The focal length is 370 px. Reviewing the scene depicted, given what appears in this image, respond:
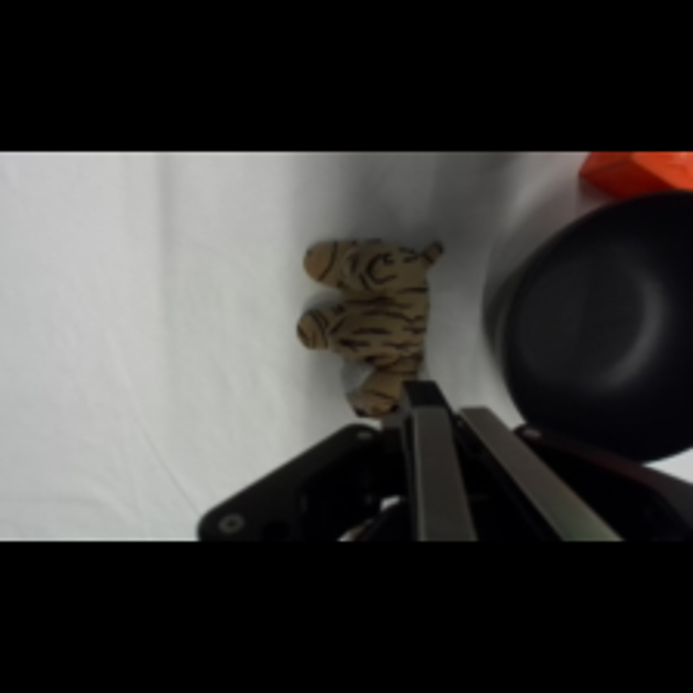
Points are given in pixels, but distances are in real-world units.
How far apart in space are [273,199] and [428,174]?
115 mm

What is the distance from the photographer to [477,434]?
10.5cm

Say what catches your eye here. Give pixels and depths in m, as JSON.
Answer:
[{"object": "black bowl", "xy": [595, 317], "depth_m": 0.301}]

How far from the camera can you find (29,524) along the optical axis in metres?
0.342

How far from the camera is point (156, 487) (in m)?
0.334

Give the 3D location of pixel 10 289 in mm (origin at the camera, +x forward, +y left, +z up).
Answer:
(289, 261, 48)

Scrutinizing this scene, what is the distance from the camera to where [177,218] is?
0.278m

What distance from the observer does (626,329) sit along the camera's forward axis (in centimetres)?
30.2

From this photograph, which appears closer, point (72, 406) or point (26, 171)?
point (26, 171)

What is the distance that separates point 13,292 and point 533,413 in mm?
419

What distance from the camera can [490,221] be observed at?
283mm

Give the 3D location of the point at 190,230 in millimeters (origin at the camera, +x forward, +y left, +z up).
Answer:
(281, 118, 91)

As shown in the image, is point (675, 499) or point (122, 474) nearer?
point (675, 499)

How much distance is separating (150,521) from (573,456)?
36.6 cm

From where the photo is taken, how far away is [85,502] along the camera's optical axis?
1.106 feet

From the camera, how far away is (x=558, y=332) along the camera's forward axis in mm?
304

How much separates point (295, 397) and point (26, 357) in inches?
8.63

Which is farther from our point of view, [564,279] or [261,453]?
[261,453]
